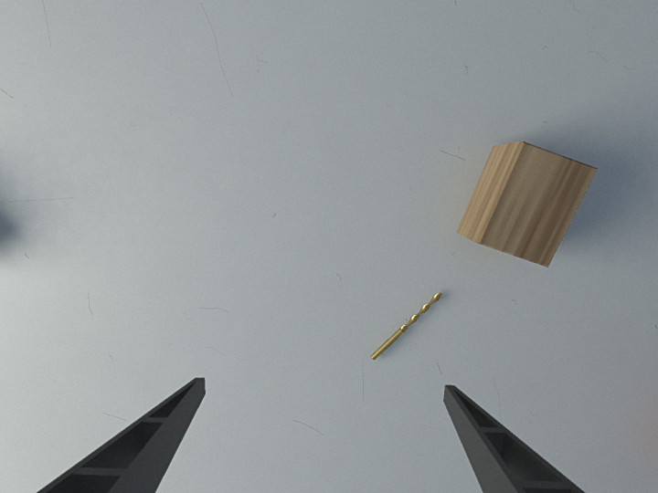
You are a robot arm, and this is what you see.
> At what distance from the camera does the block at pixel column 525, row 201 appear in cm? Answer in JSON.
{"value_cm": 17.1}
> Camera-to-pixel column 598, row 219 range in cm? Answer in JSON.
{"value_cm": 20.6}
> Using depth, how far is the block at pixel column 525, row 201 from pixel column 323, row 201 in cm? Answer in JSON.
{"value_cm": 10.8}
